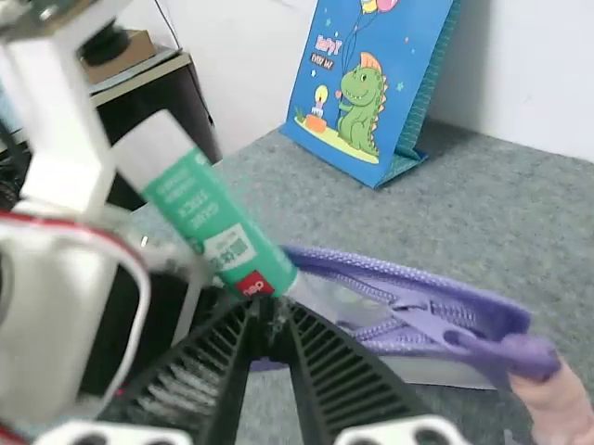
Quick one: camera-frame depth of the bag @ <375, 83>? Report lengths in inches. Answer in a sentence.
The bag @ <375, 83> appears at a camera distance of 16.6 in.

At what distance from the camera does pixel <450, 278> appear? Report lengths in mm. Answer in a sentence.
The camera sees pixel <450, 278> at a depth of 342 mm.

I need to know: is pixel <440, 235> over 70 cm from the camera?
no

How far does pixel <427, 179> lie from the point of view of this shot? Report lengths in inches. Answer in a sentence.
Pixel <427, 179> sits 17.2 in from the camera.

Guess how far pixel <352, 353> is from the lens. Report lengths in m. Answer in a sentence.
The camera is separated from pixel <352, 353> by 0.099 m.

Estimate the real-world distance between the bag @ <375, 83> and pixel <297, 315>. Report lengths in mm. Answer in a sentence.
The Euclidean distance from the bag @ <375, 83> to pixel <297, 315> measures 352 mm.

